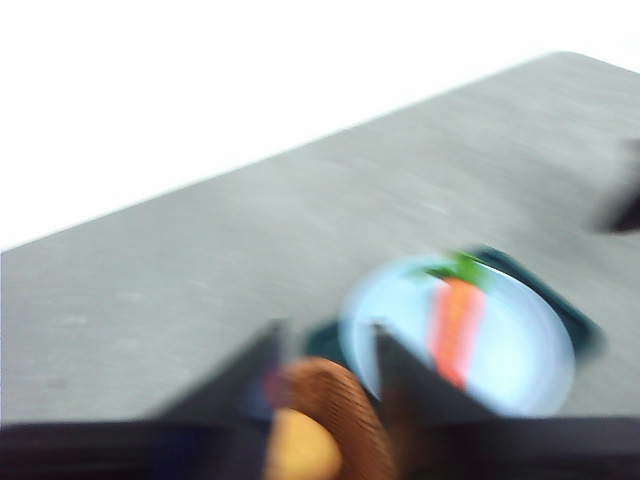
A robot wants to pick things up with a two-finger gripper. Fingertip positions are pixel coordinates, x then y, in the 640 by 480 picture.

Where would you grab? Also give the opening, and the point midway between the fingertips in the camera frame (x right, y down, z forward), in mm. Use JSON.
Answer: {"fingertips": [[429, 301], [486, 319]], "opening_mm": 60, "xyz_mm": [139, 75, 487]}

